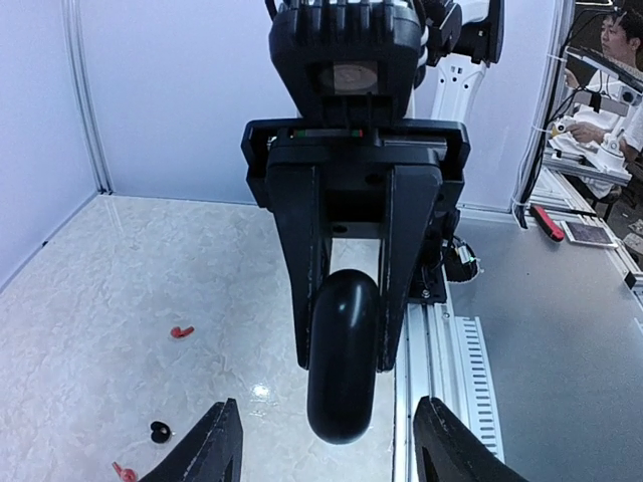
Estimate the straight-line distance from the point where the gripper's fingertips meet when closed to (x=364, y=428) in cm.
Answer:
2.7

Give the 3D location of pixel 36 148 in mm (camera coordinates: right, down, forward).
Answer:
(-613, -201, 569)

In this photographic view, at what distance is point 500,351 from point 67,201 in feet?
3.047

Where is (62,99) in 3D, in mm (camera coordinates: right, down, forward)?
(-596, -326, 617)

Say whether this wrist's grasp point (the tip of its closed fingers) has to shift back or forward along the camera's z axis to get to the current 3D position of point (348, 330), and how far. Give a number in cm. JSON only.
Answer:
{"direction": "forward", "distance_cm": 1.7}

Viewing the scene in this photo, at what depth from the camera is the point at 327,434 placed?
0.110m

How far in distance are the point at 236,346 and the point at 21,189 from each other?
0.574 meters

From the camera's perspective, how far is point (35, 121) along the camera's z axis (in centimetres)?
54.9

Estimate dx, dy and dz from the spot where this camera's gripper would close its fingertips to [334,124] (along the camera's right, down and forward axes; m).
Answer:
(0.003, -0.098, 0.043)

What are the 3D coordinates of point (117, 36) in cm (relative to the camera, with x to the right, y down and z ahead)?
(-45.0, -44.9, 59.5)

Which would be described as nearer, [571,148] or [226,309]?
[226,309]

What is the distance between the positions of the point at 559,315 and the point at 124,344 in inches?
26.10

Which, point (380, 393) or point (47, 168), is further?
point (47, 168)

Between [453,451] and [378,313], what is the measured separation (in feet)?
0.196

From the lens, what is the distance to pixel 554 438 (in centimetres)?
32.0

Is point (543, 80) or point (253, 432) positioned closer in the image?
point (253, 432)

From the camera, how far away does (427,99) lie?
1.992 ft

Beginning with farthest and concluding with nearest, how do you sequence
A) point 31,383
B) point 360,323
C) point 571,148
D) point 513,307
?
point 571,148 > point 513,307 > point 31,383 > point 360,323

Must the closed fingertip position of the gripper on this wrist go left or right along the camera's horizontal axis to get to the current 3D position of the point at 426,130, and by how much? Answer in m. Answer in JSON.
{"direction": "right", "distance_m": 0.043}

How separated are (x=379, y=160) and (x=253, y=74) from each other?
0.604 metres

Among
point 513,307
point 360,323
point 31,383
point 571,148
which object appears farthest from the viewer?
point 571,148

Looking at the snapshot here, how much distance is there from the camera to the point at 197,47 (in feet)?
1.996

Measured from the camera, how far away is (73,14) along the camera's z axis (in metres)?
0.546

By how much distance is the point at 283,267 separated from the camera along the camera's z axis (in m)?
0.571

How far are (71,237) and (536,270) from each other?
922 millimetres

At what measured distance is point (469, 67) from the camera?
401 mm

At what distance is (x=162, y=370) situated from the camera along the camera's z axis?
0.402 meters
